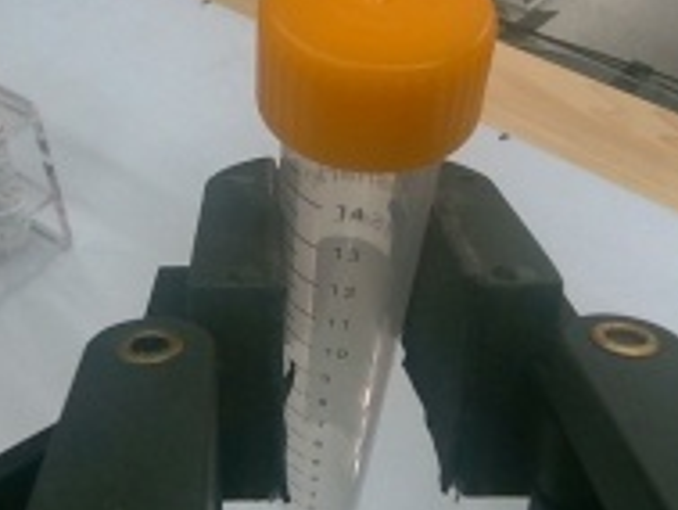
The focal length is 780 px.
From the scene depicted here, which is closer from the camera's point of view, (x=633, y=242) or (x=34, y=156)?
(x=34, y=156)

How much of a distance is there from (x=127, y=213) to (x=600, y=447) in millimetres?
300

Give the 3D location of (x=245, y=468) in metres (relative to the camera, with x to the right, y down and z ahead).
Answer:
(-0.010, 0.023, 0.083)

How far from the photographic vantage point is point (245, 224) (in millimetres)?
83

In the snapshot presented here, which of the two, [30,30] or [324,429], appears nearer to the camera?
[324,429]

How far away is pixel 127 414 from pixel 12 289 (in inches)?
10.66

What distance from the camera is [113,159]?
14.24 inches

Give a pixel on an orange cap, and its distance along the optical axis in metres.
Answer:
(374, 59), 0.056 metres

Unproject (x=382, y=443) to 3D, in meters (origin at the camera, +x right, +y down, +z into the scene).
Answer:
(0.014, 0.065, 0.272)

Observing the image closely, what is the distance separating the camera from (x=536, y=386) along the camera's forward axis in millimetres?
80

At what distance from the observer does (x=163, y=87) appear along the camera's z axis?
0.402m

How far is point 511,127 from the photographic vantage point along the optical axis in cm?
42.6

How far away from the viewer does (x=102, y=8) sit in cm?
44.9

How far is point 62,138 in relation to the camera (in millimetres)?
370

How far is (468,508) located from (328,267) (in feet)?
0.672

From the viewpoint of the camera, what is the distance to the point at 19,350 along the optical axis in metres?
0.289

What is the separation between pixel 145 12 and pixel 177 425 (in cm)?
42.9

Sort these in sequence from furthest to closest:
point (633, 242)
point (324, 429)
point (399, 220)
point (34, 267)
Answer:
point (633, 242)
point (34, 267)
point (324, 429)
point (399, 220)
